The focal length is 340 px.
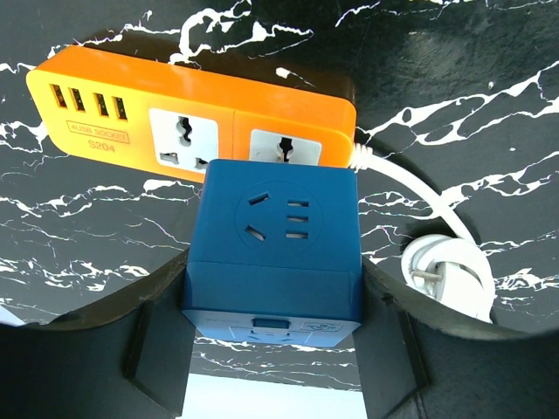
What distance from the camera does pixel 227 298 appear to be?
10.7cm

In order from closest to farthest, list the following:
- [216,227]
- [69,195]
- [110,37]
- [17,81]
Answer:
1. [216,227]
2. [110,37]
3. [17,81]
4. [69,195]

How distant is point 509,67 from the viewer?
0.147 metres

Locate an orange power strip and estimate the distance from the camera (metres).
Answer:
(175,105), 0.155 metres

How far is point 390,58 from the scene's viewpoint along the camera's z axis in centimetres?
15.3

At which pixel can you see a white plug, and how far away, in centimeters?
(441, 275), 21.3 centimeters

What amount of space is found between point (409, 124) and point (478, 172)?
50mm

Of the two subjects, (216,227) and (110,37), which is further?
(110,37)

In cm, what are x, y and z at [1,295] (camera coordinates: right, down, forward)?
(-35.1, 10.4, 42.3)

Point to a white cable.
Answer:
(414, 182)

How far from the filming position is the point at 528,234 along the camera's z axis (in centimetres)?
20.9

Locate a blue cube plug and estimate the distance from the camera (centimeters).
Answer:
(275, 236), 11.7 centimeters

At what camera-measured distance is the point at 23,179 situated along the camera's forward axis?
10.20 inches

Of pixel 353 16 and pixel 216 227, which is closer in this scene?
pixel 216 227

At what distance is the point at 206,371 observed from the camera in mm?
477

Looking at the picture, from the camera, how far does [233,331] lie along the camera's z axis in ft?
0.410

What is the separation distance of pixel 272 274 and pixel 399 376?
0.156 ft

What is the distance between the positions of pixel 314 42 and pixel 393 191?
98mm

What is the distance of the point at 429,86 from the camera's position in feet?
0.521

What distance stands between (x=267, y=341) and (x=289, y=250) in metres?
0.045

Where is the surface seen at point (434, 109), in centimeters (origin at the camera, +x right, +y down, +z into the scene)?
(7.5, -5.1, 16.6)
